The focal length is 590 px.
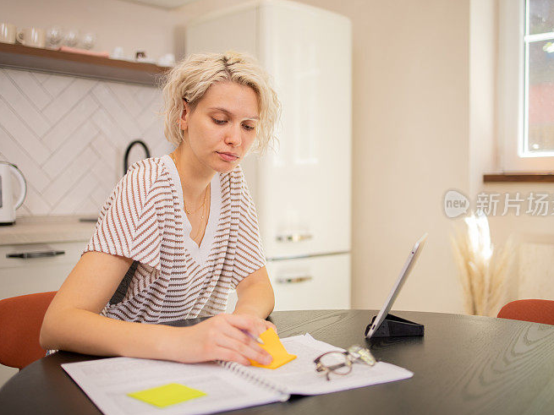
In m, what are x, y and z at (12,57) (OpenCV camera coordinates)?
(-1.14, -0.65, 2.57)

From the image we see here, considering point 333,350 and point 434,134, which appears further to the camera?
point 434,134

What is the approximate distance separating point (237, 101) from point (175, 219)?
302 mm

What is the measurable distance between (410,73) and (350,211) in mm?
795

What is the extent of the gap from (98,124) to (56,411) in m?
2.41

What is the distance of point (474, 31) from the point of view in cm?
276

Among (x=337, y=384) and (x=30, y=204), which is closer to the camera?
(x=337, y=384)

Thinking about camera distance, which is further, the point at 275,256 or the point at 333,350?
the point at 275,256

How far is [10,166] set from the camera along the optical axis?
2532 mm

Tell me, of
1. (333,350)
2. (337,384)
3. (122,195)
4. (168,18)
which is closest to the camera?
(337,384)

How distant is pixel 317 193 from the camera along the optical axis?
9.64 ft

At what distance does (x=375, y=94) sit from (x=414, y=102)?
27 centimetres

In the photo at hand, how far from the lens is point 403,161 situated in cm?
308

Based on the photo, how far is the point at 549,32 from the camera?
8.84 ft

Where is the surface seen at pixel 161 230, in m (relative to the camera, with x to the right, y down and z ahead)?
(-0.26, 0.05, 1.31)

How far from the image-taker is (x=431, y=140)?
294 centimetres

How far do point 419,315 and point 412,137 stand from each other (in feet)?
5.88

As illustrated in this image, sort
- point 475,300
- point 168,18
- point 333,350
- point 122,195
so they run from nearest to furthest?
point 333,350, point 122,195, point 475,300, point 168,18

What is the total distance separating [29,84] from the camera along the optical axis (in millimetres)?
2808

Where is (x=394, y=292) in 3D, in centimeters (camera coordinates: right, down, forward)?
(22, 16, 111)

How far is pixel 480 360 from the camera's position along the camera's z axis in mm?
1019

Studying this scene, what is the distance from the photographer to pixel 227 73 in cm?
135

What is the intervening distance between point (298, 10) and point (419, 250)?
2.04 m
